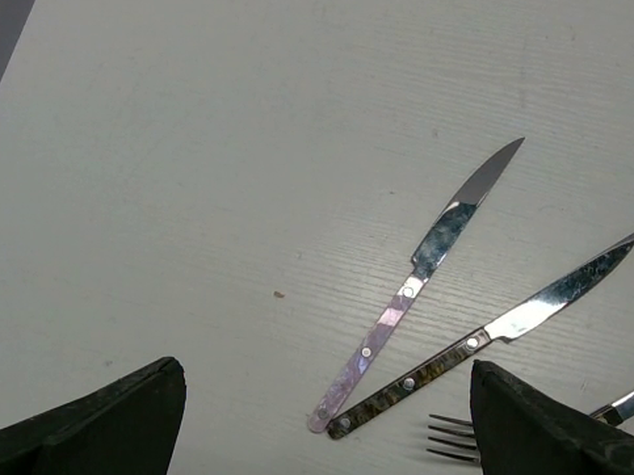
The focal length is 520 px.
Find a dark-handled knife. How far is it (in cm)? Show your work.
Location: (544, 305)
Edges: (329, 436), (627, 253)
Apparent size = √((627 - 329)² + (436 - 253)²) = 350 px
Physical size ≈ 22.0 cm
Distance = focal length · physical size / apparent size = 520 · 22.0 / 350 = 32.7 cm
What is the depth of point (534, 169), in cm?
33.9
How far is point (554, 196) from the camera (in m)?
0.34
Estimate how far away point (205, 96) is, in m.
0.36
